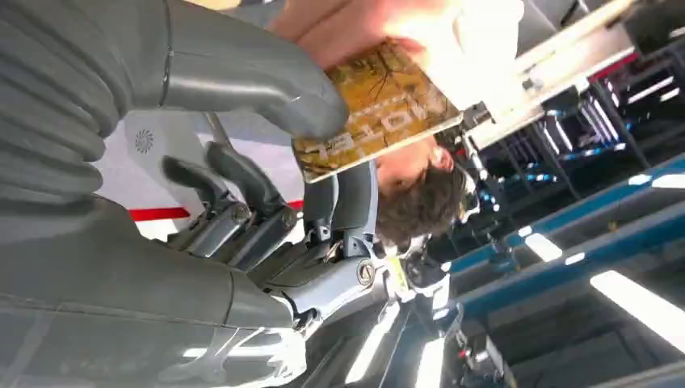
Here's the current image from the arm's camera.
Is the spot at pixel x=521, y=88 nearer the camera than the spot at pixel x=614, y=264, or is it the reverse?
The spot at pixel x=521, y=88 is nearer.

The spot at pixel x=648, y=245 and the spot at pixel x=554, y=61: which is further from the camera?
That's the spot at pixel x=648, y=245.

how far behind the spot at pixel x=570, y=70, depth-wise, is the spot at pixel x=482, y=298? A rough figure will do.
1.5 m farther.

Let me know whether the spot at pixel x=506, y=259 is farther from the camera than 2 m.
yep

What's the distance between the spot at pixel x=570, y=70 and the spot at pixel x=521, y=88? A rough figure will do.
Best guess: 0.3 m.

